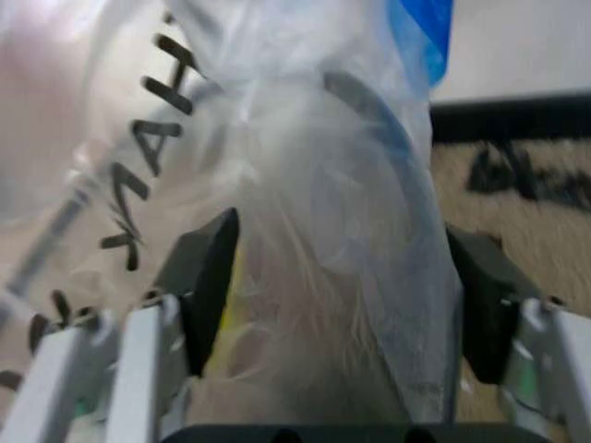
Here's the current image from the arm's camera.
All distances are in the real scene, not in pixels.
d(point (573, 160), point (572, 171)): 1.2 cm
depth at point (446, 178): 38.9 cm
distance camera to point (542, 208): 32.6 cm
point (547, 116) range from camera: 35.0 cm
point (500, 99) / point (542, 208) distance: 10.8 cm
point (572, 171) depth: 32.8 cm
